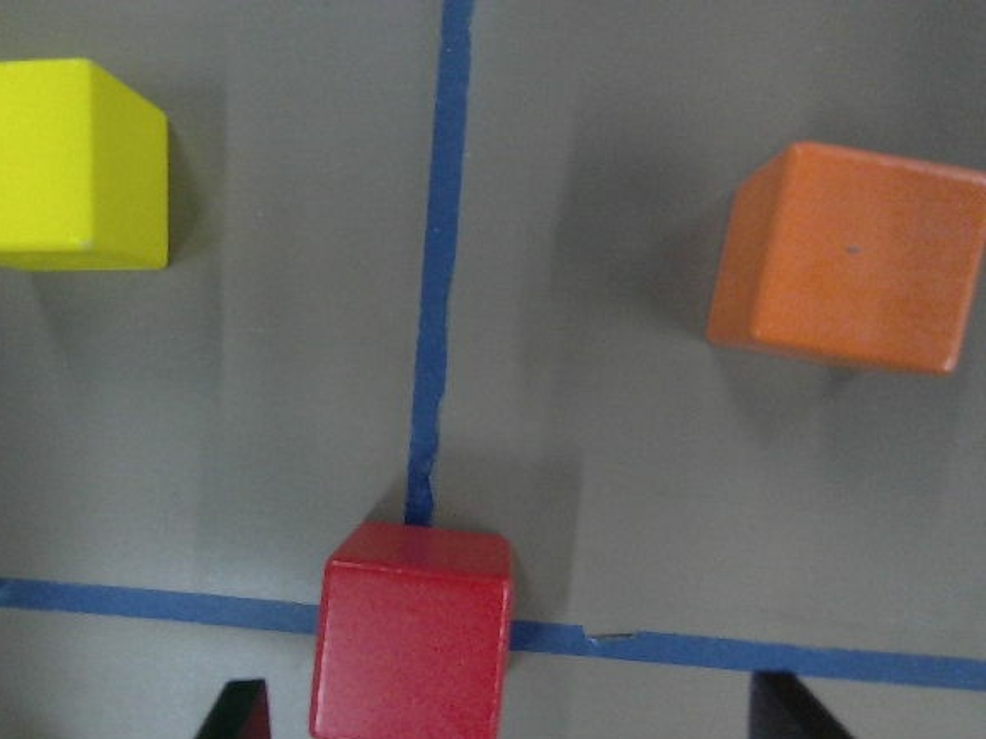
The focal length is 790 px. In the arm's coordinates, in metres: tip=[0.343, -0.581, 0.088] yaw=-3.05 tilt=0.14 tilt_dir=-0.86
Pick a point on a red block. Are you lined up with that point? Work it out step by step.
Red block: at (412, 660)
Where the gripper would land: (506, 633)
Gap right in the picture ≈ -0.024 m
Gap up in the picture ≈ -0.007 m
Picture right, in the arm's axes = (cos(yaw), sin(yaw)) = (cos(-3.05), sin(-3.05)) = (-0.996, -0.091)
Picture up, in the arm's axes = (-sin(yaw), cos(yaw)) = (0.091, -0.996)
Move = gap right × picture right + gap up × picture up = -0.024 × (-0.996, -0.091) + (-0.007) × (0.091, -0.996) = (0.023, 0.009) m
Goal = tip + move = (0.343, -0.581) + (0.023, 0.009) = (0.366, -0.572) m
Length of the move = √(0.023² + 0.009²) = 0.025 m
Lined up (within 0.02 m)? 0.025 ≥ 0.02, so no
